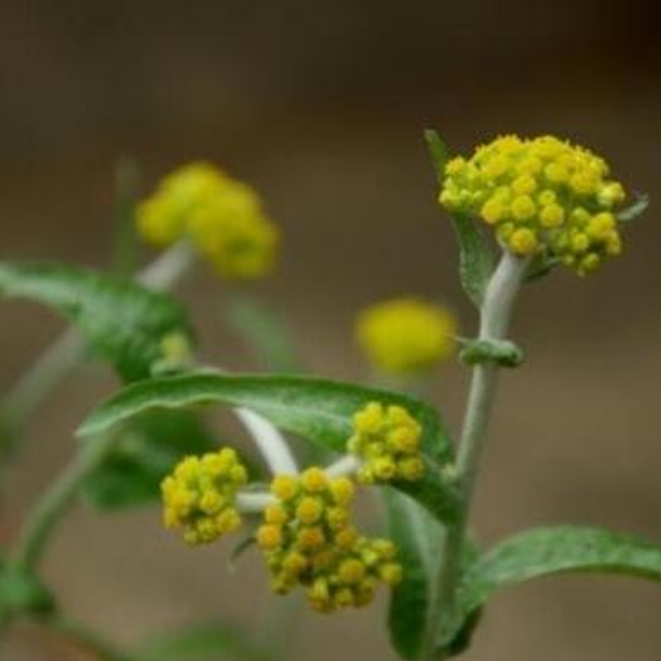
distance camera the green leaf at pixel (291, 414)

about 26.9cm

